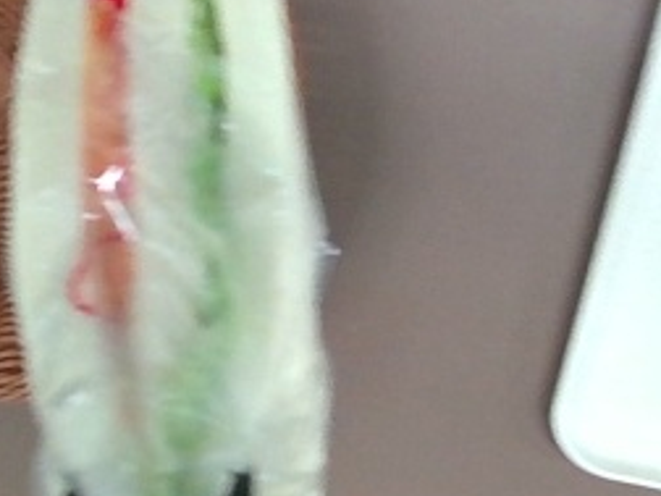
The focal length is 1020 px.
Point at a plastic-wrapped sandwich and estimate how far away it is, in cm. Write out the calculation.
Position in the image: (166, 245)
Endpoints: (28, 354), (322, 349)
Size in pixels = sqrt((322 - 28)**2 + (354 - 349)**2) = 294 px
Actual size ~ 3.8 cm
Depth = focal length * actual size / size in pixels = 1020 * 3.8 / 294 = 13.2 cm
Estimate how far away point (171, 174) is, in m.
0.136
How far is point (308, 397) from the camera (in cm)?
13.1
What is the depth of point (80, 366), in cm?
13.1
